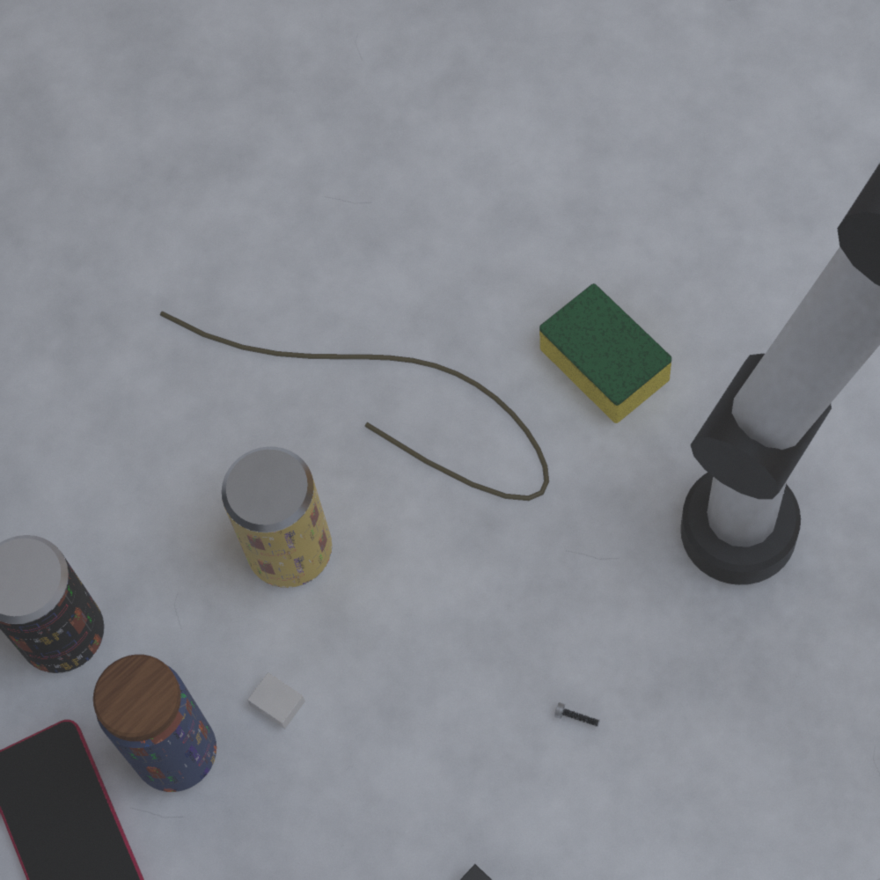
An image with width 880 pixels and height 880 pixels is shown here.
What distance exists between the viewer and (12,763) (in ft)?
4.55

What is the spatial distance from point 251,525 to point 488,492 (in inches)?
8.38

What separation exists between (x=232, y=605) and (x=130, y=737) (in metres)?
0.20

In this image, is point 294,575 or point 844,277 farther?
point 294,575

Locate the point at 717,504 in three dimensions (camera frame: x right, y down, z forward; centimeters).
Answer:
(19.8, 4.6, 135.5)

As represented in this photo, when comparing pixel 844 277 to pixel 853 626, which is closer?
pixel 844 277

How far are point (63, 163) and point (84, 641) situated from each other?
445mm

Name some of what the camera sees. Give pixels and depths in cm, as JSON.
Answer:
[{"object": "can", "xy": [277, 517], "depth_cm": 133.2}]

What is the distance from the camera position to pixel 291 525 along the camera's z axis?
1335 millimetres

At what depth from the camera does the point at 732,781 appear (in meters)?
1.36

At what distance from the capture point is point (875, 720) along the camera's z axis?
53.92 inches

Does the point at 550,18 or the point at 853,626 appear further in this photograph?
the point at 550,18

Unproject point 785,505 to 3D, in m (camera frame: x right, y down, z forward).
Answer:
(0.255, 0.049, 1.405)

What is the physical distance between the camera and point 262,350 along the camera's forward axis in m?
1.52

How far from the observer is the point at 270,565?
1394mm

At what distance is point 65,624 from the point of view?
1350 mm

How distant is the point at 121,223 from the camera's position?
1584 millimetres

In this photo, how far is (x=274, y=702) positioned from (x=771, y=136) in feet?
2.05
